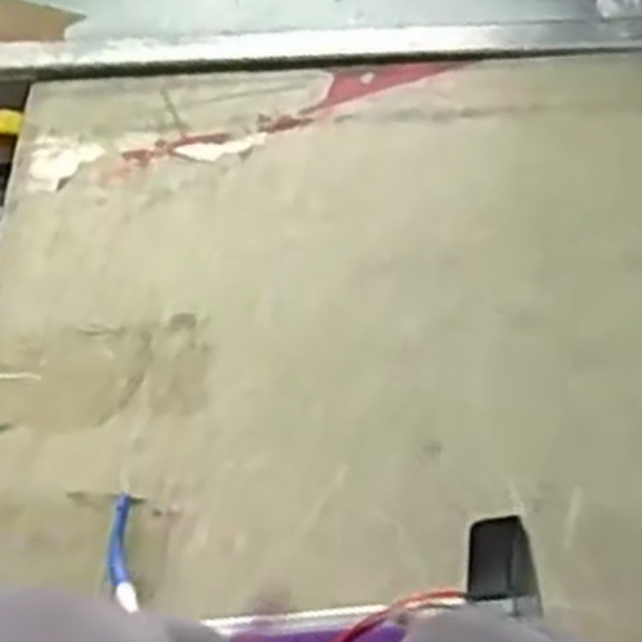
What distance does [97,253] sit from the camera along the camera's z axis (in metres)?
0.650

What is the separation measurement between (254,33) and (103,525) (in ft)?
1.039

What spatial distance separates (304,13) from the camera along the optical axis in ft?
2.398

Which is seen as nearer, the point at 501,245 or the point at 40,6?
the point at 501,245

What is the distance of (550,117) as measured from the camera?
2.206ft

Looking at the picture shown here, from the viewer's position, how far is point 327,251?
2.097 ft

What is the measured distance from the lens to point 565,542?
51.4 cm

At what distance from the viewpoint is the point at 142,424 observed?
595mm

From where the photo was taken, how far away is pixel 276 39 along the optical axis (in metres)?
0.721

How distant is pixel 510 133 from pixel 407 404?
17.6 cm

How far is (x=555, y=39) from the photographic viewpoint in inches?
27.69

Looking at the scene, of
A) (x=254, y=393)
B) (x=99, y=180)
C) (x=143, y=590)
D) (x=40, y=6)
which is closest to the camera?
(x=143, y=590)

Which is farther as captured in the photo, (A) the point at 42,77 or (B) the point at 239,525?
(A) the point at 42,77

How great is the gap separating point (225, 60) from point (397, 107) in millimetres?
112

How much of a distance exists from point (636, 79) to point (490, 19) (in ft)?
0.332

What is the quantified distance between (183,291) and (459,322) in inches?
5.60

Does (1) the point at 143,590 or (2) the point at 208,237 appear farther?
(2) the point at 208,237

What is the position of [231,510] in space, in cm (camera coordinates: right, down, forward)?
(-4.0, 8.4, 56.3)

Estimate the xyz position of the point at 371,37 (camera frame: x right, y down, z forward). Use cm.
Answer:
(3.0, -17.0, 71.7)

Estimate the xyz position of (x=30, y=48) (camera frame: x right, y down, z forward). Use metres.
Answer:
(-0.174, -0.163, 0.722)

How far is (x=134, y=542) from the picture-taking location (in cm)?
55.6

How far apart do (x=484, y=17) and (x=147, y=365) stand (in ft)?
0.977

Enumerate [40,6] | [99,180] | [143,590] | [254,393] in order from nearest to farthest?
[143,590] → [254,393] → [99,180] → [40,6]
